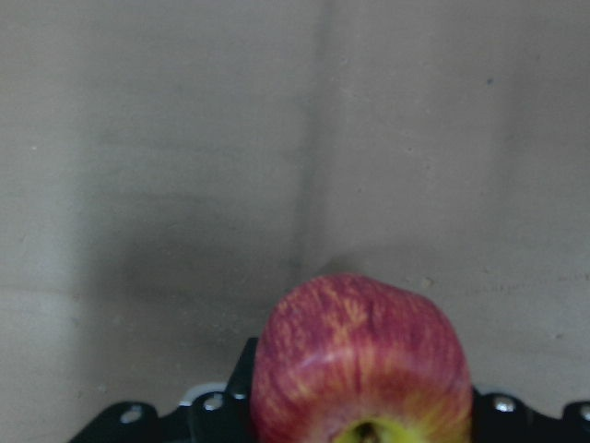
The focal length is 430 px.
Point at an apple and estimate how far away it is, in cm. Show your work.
Position in the image: (361, 364)
Edges: (255, 358), (465, 358)
Span in pixels = 465 - 255 = 210 px
Real span ≈ 5.5 cm
Distance = focal length · real span / span in pixels = 430 · 5.5 / 210 = 11.3 cm
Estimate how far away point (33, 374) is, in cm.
17.6
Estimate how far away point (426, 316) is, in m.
0.115
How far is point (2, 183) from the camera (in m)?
0.164
